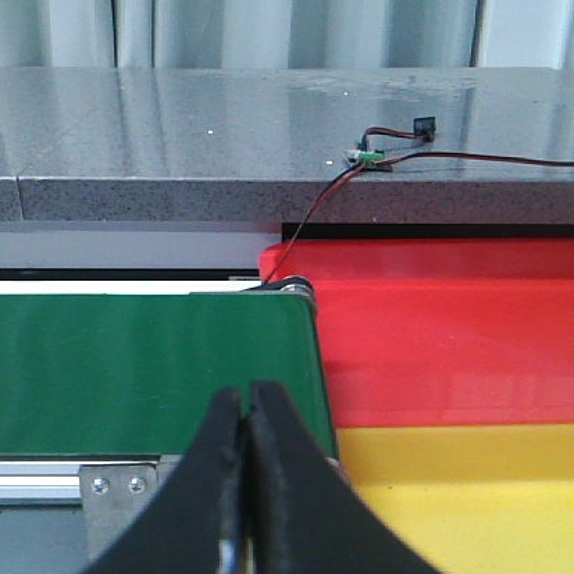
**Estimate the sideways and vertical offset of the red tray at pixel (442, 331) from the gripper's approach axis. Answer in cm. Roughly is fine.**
14 cm right and 16 cm down

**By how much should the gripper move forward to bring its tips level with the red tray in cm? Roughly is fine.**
~36 cm

